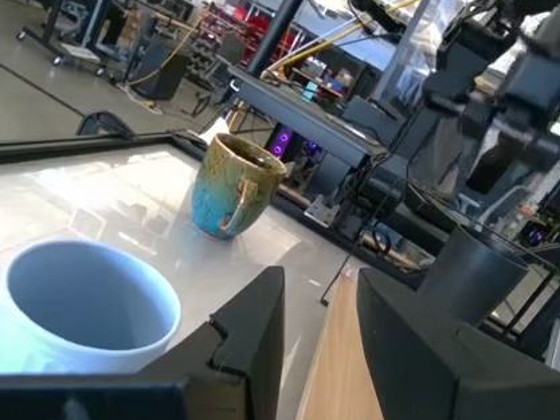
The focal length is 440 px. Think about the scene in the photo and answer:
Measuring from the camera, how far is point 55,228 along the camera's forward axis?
34.2 centimetres

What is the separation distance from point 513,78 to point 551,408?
402 millimetres

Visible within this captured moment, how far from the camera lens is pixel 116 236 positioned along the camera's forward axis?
370 mm

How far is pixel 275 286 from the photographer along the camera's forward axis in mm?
91

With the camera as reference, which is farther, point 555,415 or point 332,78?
point 332,78

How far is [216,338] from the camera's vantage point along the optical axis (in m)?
0.068

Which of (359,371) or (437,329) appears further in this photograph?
(359,371)

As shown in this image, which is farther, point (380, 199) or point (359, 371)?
point (380, 199)

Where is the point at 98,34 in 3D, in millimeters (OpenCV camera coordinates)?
(-1468, -1426, 3509)

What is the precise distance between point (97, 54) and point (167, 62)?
61.9 centimetres

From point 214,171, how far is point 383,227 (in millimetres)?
334

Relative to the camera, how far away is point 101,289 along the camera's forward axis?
0.213 m

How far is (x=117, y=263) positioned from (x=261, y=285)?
0.143 m

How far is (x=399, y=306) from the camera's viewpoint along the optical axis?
8.1 cm

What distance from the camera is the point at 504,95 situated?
381 millimetres

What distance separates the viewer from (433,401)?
0.065m

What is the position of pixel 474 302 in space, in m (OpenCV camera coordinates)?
(0.189, 0.090, 0.419)

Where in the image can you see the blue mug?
[79,316]
